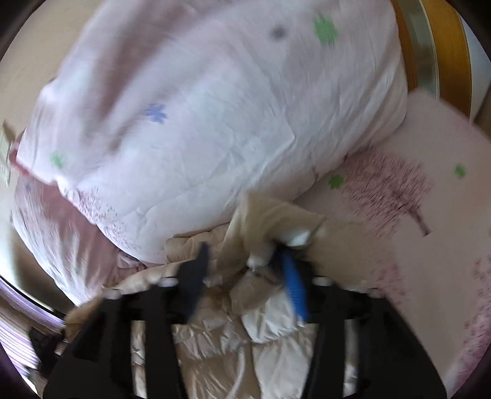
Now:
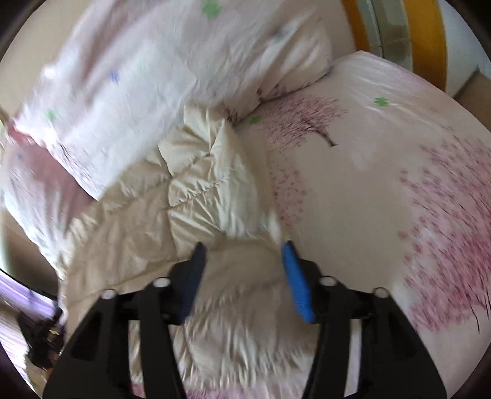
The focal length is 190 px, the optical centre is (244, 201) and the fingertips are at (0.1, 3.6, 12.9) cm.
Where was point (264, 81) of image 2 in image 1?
[358, 139]
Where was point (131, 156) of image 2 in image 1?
[181, 222]
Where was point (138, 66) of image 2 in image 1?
[204, 102]
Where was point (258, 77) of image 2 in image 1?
[355, 136]
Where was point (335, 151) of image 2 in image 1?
[430, 241]
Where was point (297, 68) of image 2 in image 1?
[386, 122]
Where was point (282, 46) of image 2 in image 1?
[383, 97]
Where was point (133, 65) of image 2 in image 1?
[194, 99]
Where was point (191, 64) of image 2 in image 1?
[291, 114]
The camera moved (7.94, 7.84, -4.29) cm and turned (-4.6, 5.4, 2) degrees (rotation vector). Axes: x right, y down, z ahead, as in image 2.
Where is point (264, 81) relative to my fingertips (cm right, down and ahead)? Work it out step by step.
In image 1: (358, 139)
Lens distortion: too large to triangulate
Estimated depth: about 22.2 cm
Right of the camera: about 2.8 cm
Down from the camera: about -16.7 cm
Offset = (right, down, depth) - fingertips = (2.8, -16.7, 22.2) - (0.1, 3.6, 12.9) = (2.7, -20.3, 9.3) cm
Between the fingers? no
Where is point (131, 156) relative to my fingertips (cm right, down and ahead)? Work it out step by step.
In image 1: (181, 222)
Lens distortion: too large to triangulate
Estimated depth: about 23.7 cm
Right of the camera: about -16.7 cm
Down from the camera: about -6.8 cm
Offset = (right, down, depth) - fingertips = (-16.7, -6.8, 23.7) - (0.1, 3.6, 12.9) = (-16.8, -10.4, 10.8) cm
Between the fingers? no
